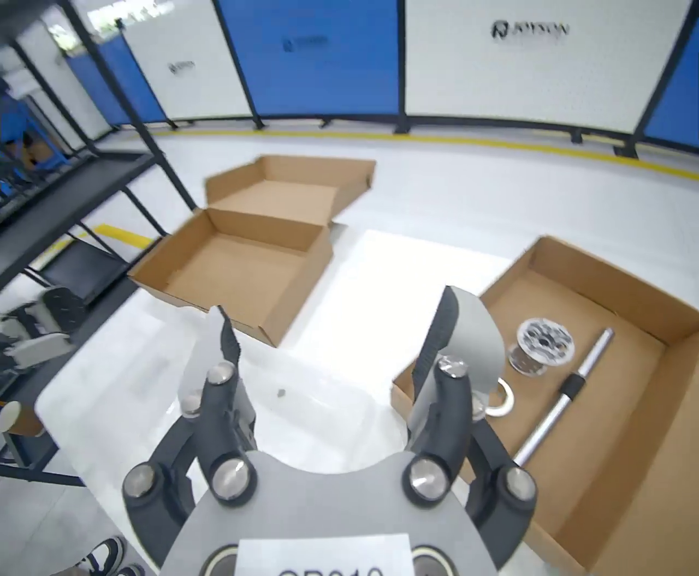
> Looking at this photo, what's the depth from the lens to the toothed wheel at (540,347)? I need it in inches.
around 10.8 in
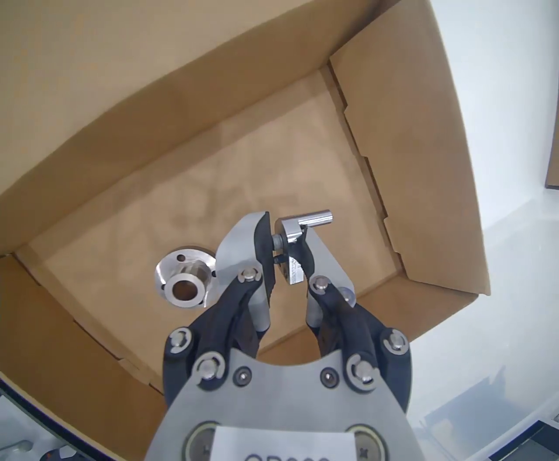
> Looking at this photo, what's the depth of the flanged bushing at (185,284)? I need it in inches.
around 6.7 in
